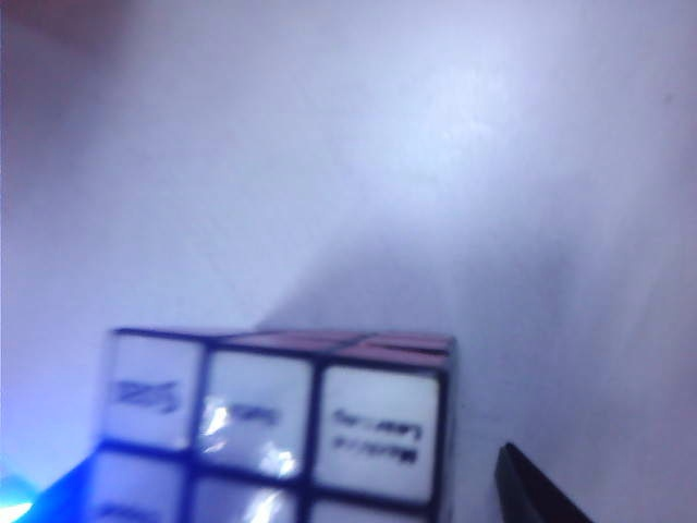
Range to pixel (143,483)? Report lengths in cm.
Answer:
approximately 8.3cm
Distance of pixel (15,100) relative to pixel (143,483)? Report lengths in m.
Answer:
approximately 0.156m
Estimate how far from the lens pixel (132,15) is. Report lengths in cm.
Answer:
approximately 16.8cm
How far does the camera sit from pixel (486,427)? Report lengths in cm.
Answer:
approximately 12.7cm
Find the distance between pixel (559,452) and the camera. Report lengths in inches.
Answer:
approximately 4.8in
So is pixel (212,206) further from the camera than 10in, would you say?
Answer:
no
